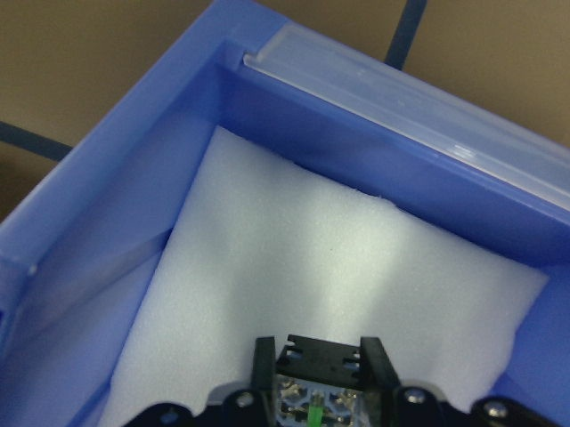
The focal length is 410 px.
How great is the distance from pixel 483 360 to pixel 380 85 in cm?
14.1

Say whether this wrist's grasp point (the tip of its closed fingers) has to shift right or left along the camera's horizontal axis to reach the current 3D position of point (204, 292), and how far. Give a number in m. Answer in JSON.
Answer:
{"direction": "left", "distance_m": 0.051}

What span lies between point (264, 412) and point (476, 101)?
18.6 centimetres

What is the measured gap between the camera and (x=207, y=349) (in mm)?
199

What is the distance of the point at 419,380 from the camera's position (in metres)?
0.20

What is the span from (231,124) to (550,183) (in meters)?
0.13

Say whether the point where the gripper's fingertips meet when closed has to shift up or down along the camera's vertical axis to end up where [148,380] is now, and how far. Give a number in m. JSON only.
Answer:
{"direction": "down", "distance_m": 0.023}

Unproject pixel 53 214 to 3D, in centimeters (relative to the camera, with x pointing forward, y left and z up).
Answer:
(9.2, 5.2, 0.0)

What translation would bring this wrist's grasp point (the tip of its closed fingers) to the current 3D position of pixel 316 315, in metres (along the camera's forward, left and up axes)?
(0.038, -0.002, 0.009)

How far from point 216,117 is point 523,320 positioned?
0.17 metres

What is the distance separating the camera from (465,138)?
0.512 feet

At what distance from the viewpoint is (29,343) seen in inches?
3.85

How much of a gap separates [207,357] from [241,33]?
14.5 centimetres

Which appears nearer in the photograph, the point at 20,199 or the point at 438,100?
the point at 438,100

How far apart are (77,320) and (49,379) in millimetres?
19

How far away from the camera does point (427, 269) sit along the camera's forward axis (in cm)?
19.5

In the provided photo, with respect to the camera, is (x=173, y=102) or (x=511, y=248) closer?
(x=173, y=102)

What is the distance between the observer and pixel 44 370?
0.12 meters

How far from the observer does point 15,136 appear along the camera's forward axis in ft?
0.71

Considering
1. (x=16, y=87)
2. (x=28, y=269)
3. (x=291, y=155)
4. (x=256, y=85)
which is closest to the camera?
(x=28, y=269)

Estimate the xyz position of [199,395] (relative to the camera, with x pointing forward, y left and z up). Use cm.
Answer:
(20.2, 4.2, -8.9)

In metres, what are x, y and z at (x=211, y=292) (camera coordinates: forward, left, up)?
(0.196, 0.036, -0.037)

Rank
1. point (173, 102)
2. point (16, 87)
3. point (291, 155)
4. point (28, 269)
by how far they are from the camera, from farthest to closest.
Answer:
point (16, 87) → point (291, 155) → point (173, 102) → point (28, 269)

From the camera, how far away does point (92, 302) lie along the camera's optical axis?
0.13 meters

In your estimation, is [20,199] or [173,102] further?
[20,199]

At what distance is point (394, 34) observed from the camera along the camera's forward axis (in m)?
0.21

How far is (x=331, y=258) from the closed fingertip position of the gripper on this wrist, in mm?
51
